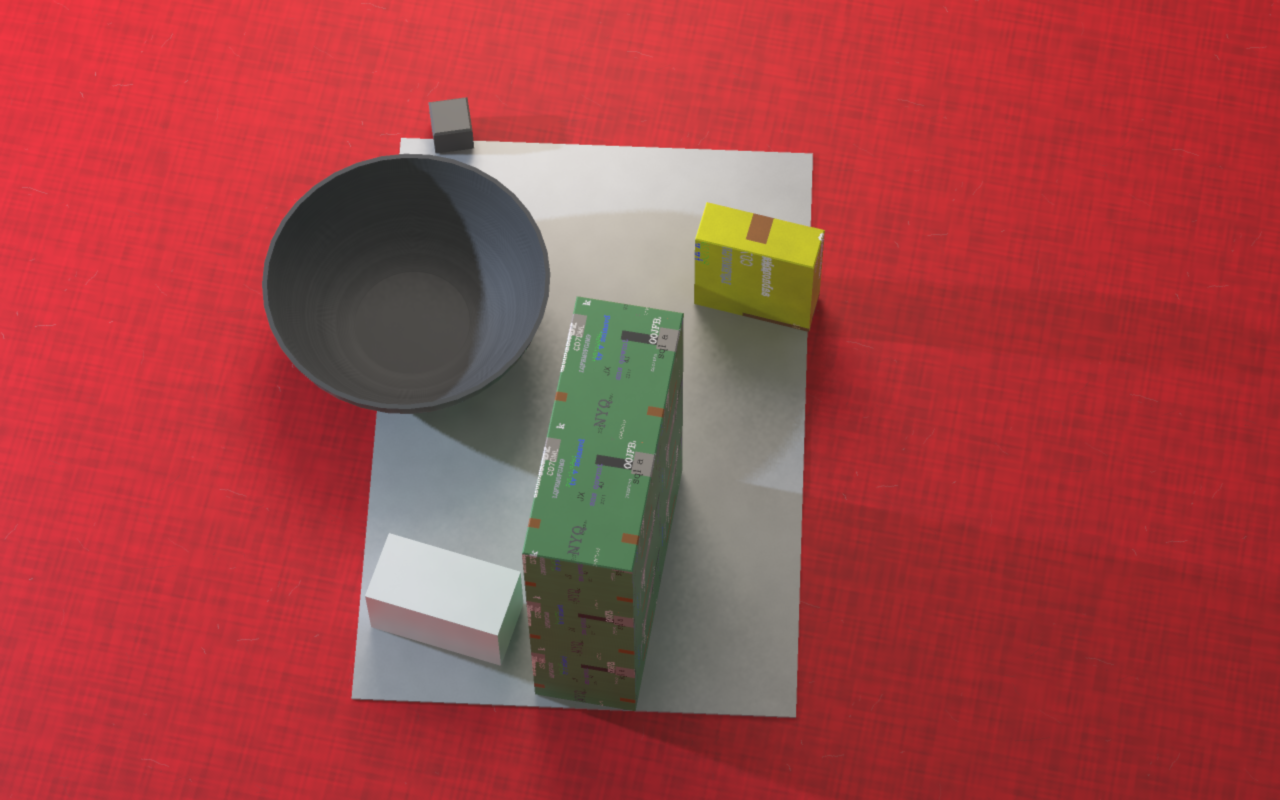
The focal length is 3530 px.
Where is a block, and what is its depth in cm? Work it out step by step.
Pixel: (444, 599)
Endpoints: (372, 577), (516, 620)
Span in the image = sqrt((516 - 372)**2 + (620 - 577)**2) = 150 px
Real span ~ 8.9 cm
Depth = focal length * real span / span in the image = 3530 * 8.9 / 150 = 209.4 cm
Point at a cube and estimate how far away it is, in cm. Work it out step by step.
Pixel: (451, 125)
Endpoints: (448, 100), (454, 150)
Span in the image = sqrt((454 - 448)**2 + (150 - 100)**2) = 50 px
Real span ~ 3.2 cm
Depth = focal length * real span / span in the image = 3530 * 3.2 / 50 = 225.9 cm
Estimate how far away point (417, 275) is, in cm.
223.2
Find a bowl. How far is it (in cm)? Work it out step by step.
Pixel: (406, 283)
Endpoints: (262, 284), (549, 284)
Span in the image = 549 - 262 = 287 px
Real span ~ 17.7 cm
Depth = focal length * real span / span in the image = 3530 * 17.7 / 287 = 217.7 cm
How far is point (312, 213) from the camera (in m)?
2.201
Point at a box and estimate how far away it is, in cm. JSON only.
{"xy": [605, 502], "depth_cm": 193.3}
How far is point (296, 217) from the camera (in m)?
2.190
